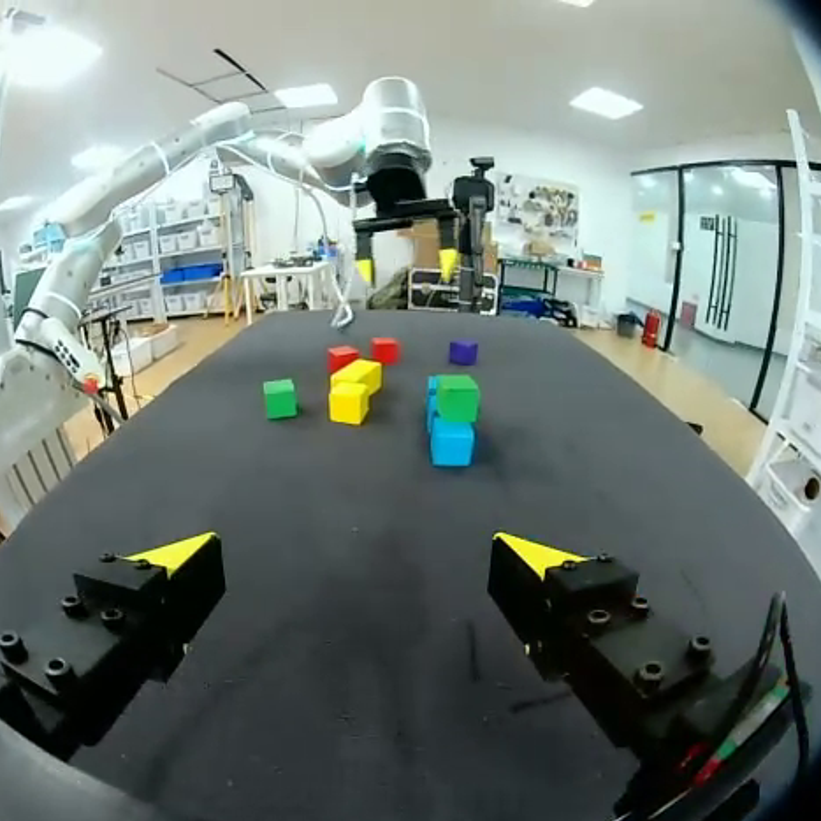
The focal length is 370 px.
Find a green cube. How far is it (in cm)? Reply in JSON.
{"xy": [457, 391], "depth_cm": 28.7}
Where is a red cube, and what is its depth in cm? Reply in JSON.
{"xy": [384, 347], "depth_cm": 50.3}
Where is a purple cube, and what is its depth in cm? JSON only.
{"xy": [461, 350], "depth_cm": 50.6}
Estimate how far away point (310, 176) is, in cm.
60.2
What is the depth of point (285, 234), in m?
4.154
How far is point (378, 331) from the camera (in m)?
0.666
